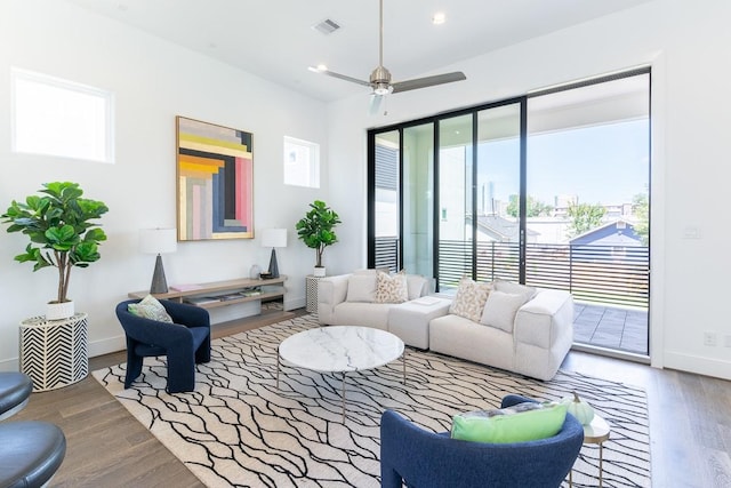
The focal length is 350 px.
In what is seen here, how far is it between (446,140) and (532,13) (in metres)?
1.81

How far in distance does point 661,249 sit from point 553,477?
3258mm

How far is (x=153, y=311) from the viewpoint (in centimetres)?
311

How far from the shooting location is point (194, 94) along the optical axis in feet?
14.6

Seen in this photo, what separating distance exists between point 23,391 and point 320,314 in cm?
314

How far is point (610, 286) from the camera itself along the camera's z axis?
546cm

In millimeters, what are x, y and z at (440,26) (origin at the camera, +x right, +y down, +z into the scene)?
(816, -2366, 3779)

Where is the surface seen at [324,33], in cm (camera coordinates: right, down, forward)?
(-46, -238, 392)

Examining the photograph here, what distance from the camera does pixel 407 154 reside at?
556 cm

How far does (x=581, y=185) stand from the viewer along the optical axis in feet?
18.4

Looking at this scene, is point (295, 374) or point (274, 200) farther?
point (274, 200)

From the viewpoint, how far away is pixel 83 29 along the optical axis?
3514mm

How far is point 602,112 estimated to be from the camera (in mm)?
5211

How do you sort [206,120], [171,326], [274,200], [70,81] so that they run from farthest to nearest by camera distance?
[274,200], [206,120], [70,81], [171,326]

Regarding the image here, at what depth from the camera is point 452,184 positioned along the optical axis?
16.4 ft

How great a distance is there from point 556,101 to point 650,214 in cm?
270

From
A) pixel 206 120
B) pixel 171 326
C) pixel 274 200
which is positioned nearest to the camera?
pixel 171 326

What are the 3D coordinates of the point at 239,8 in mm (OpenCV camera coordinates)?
(-1271, -2370, 3492)

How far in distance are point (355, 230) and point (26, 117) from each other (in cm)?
416

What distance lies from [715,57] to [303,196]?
200 inches

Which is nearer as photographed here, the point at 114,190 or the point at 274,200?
the point at 114,190

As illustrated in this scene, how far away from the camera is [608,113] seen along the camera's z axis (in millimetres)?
5168

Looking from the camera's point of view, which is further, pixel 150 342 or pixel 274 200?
pixel 274 200
